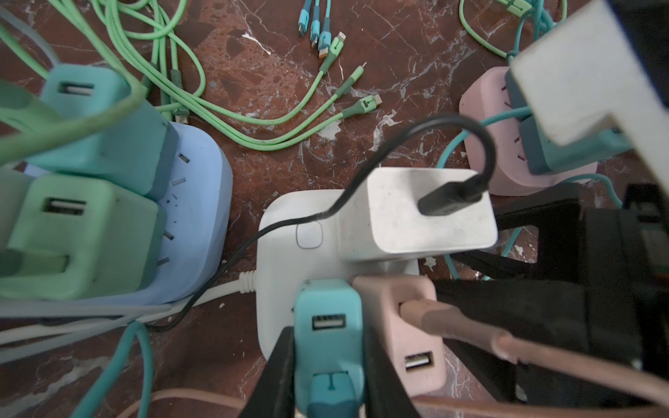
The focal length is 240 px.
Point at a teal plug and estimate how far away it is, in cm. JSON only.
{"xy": [328, 307], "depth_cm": 8.5}
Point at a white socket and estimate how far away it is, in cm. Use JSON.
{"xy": [279, 260], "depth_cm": 13.2}
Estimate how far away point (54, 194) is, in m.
0.08
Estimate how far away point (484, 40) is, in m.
0.24
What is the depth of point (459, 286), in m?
0.10
